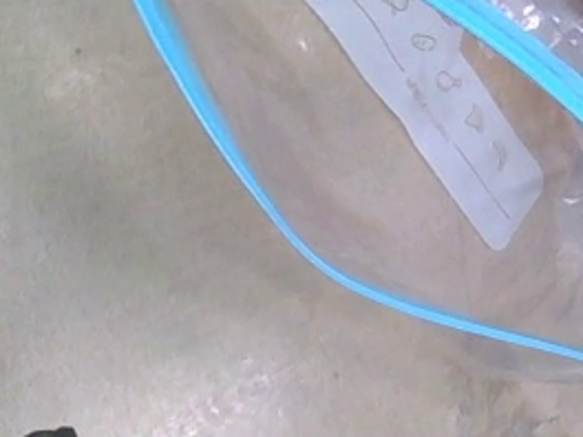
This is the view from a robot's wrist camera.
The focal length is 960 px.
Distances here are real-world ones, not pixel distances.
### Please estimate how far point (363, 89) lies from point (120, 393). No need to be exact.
Approximately 0.12 m.

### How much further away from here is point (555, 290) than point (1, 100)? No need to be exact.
Approximately 0.10 m.

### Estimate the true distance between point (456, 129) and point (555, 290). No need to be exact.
Approximately 0.07 m.

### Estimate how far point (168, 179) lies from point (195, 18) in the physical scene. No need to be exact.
Approximately 0.04 m.

